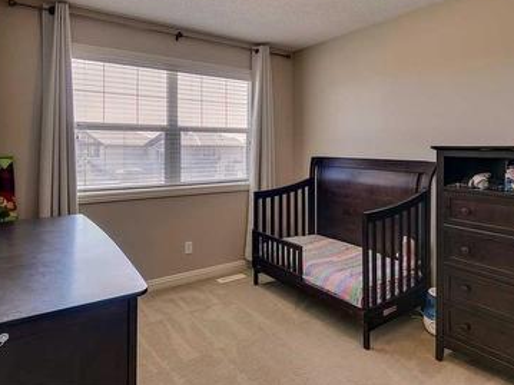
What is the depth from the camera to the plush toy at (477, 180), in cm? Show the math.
Edges: (467, 181), (489, 181)
Real size across the line of sight ≈ 12.0 cm
Apparent size = 489 - 467 = 22 px
Focal length ≈ 360 px
Depth = focal length × real size / apparent size = 360 × 12.0 / 22 = 196.4 cm
